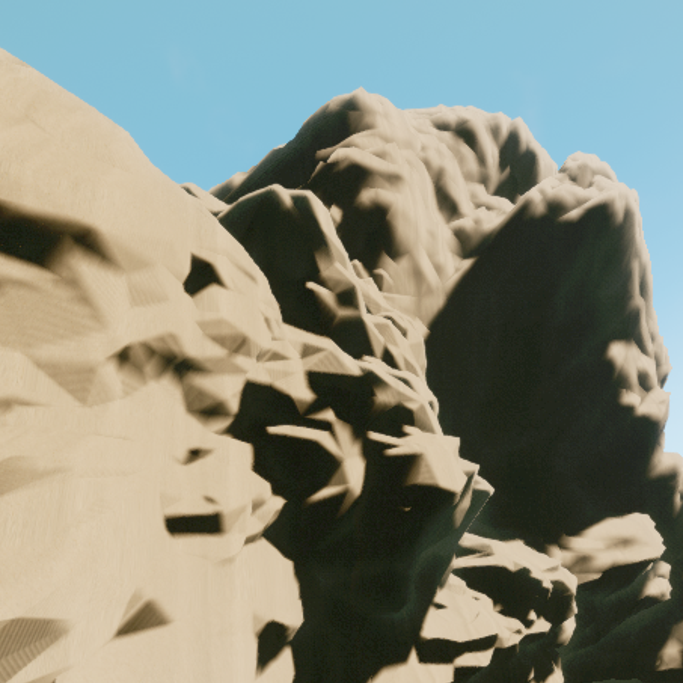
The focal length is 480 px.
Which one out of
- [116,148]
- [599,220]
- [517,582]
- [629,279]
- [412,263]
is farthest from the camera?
[629,279]

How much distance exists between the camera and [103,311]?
7586 mm

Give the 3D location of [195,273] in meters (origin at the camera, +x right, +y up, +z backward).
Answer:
(-2.93, 1.36, -10.47)

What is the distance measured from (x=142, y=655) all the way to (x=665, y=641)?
105 ft

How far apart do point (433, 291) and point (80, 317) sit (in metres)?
17.9

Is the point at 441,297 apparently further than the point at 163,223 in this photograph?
Yes

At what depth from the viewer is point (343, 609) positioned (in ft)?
38.8

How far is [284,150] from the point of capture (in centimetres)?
2617

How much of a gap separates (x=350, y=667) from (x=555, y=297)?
21.9 m

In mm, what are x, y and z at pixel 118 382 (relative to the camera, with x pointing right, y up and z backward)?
(-3500, -677, -8147)

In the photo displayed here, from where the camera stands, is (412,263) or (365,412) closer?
(365,412)

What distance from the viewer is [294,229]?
1444 centimetres

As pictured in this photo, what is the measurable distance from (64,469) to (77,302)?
2303 mm

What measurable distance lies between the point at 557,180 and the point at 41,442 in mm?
28851

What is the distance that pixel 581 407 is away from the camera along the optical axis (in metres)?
26.4

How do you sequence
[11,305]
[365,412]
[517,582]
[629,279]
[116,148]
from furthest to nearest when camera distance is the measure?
[629,279] > [517,582] > [365,412] > [116,148] > [11,305]

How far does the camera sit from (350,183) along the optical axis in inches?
882

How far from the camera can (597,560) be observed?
876 inches

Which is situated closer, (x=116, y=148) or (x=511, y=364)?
(x=116, y=148)

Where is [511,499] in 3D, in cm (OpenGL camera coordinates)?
(949, -877, -2528)

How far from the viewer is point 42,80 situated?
342 inches

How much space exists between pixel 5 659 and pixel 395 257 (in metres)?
19.2

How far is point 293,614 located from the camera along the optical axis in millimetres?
9130
